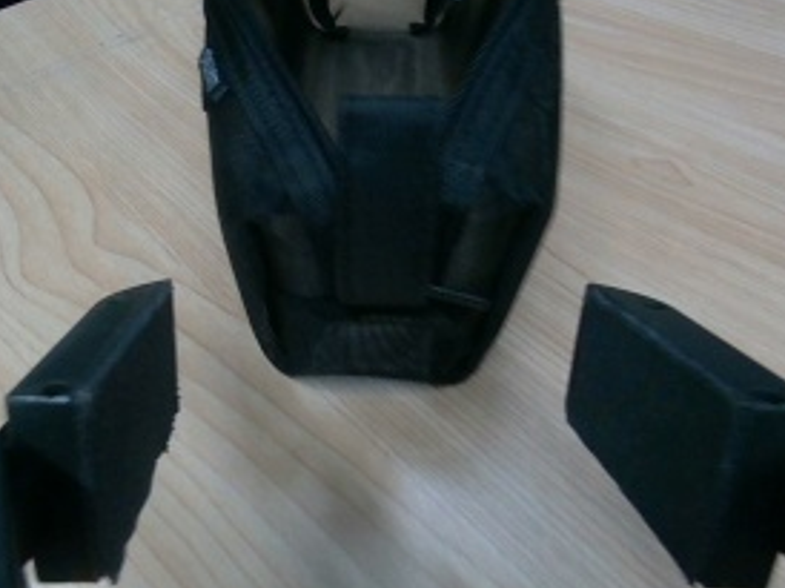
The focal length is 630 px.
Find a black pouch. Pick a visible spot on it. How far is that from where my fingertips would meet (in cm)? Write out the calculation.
Where the fingertips would meet: at (360, 334), depth ≈ 11.2 cm
Black pouch: at (385, 127), depth ≈ 11.9 cm
Ahead = object depth - fingertip depth = 11.9 - 11.2 = 0.7 cm
Right of the fingertips ≈ 0.5 cm
Down from the fingertips ≈ -3.9 cm
Total distance = sqrt(ahead^2 + right^2 + down^2) = sqrt(0.7^2 + 0.5^2 + (-3.9)^2) = 4.0 cm
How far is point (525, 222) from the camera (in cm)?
13.3
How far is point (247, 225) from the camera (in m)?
0.135
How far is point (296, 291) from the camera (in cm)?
14.3
